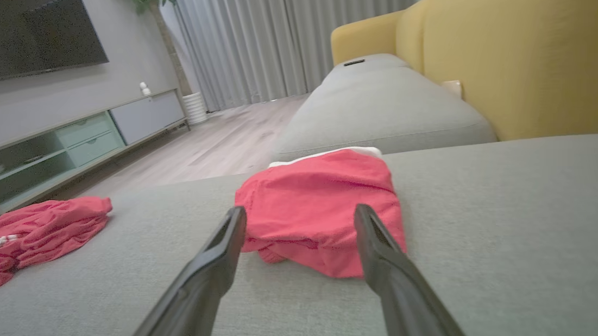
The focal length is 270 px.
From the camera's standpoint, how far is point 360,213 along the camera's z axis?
100 mm

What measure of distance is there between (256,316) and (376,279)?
16.2cm

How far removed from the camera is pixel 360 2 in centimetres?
337.1

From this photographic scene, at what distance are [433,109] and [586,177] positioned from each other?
44.1 cm

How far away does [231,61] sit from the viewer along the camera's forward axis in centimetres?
395.3

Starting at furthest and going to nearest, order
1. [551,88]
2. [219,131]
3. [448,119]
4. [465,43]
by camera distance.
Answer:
[219,131] → [465,43] → [448,119] → [551,88]

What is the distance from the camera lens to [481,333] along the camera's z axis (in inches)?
6.22

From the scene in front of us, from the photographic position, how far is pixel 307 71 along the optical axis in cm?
381.9

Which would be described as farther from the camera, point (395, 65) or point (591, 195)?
point (395, 65)

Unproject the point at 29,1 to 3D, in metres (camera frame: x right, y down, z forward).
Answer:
(-2.016, -1.250, 1.954)

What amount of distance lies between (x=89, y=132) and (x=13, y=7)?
3.231 feet

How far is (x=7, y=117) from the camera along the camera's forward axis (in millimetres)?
1827

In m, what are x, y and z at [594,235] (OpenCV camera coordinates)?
(0.238, 0.054, 0.202)

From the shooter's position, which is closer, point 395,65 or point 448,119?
point 448,119

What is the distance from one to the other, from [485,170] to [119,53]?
137.72 inches

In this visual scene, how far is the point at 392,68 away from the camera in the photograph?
144.4 cm

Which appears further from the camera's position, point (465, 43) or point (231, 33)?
point (231, 33)

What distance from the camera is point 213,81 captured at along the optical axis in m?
4.131

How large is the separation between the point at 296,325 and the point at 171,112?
3196mm

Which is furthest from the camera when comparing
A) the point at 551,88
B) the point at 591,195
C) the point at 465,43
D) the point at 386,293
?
the point at 465,43

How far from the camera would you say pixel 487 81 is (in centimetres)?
68.4

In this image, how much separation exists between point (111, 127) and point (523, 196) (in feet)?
8.848

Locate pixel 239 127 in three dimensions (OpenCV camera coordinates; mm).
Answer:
(-612, -413, 2776)
